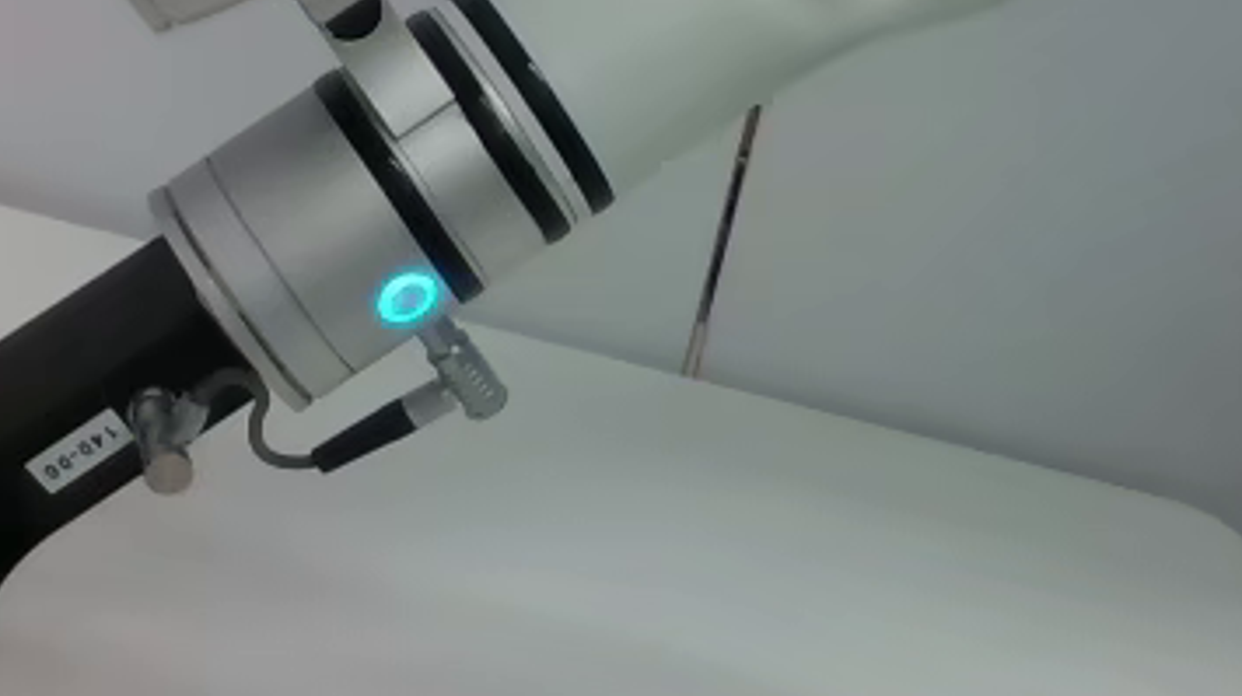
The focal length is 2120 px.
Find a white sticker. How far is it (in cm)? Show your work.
Location: (96, 438)
Opposite edges: (38, 480), (122, 423)
Size in the image = √((122 − 38)² + (480 − 423)²) = 102 px
Real size ≈ 2.0 cm
Depth = focal length × real size ÷ size in the image = 2120 × 2.0 ÷ 102 = 41.6 cm
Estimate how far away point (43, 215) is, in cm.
83.6
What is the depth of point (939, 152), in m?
0.798
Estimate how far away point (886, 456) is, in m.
0.787
